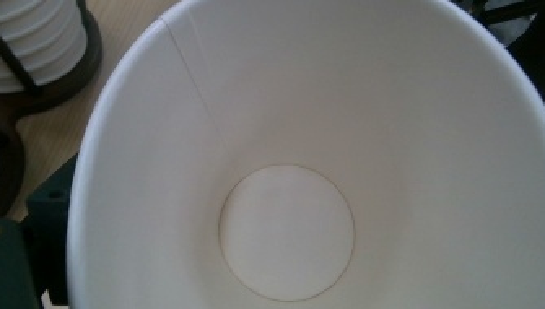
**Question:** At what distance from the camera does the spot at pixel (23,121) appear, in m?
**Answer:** about 0.215 m

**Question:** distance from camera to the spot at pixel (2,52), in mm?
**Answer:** about 174 mm

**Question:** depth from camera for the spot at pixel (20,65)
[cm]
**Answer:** about 18.9 cm

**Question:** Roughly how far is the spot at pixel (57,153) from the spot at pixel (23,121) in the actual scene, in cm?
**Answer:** about 3.3 cm

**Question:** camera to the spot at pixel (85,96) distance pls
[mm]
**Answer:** about 232 mm

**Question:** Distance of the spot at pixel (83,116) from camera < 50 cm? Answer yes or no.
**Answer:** yes

